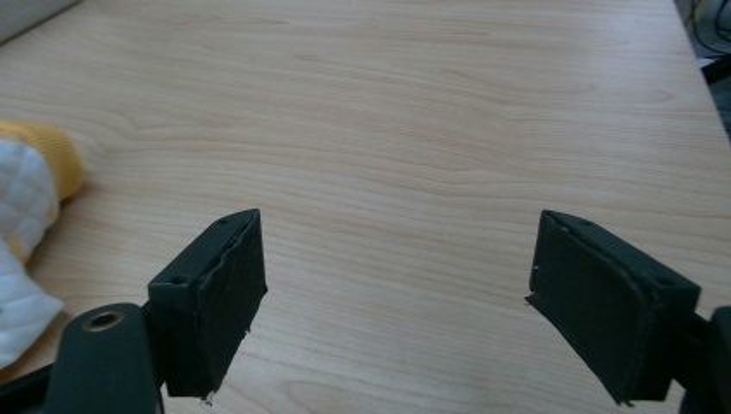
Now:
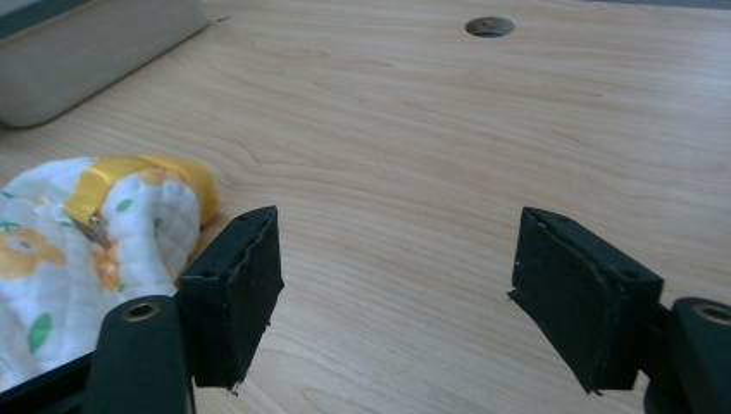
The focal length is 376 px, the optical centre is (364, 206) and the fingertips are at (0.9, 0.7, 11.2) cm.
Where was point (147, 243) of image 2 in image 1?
out of view
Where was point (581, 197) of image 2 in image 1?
[467, 125]
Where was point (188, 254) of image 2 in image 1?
[45, 225]
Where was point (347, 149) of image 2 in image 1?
[236, 105]
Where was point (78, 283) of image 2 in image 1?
out of view
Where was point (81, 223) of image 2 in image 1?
out of view
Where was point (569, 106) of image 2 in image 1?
[459, 46]
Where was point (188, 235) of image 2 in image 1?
[39, 202]
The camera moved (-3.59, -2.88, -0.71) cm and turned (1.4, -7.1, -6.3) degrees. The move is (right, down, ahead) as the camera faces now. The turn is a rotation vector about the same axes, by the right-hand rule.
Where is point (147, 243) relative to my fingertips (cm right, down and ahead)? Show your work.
Match in image 1: out of view, so can't triangulate
Depth ≈ 17.0 cm
Right of the camera = (x − centre x) × depth / focal length = (147 − 364) × 17.0 / 376 = -9.8 cm
Down from the camera = (y − centre y) × depth / focal length = (243 − 206) × 17.0 / 376 = 1.7 cm
From the fingertips = (right, down, depth) − fingertips = (-9.8, 1.7, 17.0) − (0.9, 0.7, 11.2) = (-10.7, 1.0, 5.8) cm
Would the fingertips close on that exact spot? no
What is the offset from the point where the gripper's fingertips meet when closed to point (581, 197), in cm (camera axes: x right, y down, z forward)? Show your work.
Match in image 1: (467, 125)
Lens distortion: small
Corrected for the turn = (467, 125) rotated by (-1.4, 7.1, 6.3) degrees = (527, 146)
Disparity in x = 527 − 581 = -54 px
Pixels from centre = 527 − 364 = 163 px
Depth = (focal length × move right − pixels from centre × move ahead) / disparity = (376 × (-3.59) − 163 × (-0.71)) / (-54) = (-1349.84 − (-115.73)) / (-54) = -1234.11 / (-54) = 22.9 cm
Right of the camera ≈ 13.4 cm
Down from the camera ≈ -0.6 cm
From the fingertips = (right, down, depth) − fingertips = (13.4, -0.6, 22.9) − (0.9, 0.7, 11.2) = (12.5, -1.3, 11.7) cm
Would the fingertips close on that exact spot? no
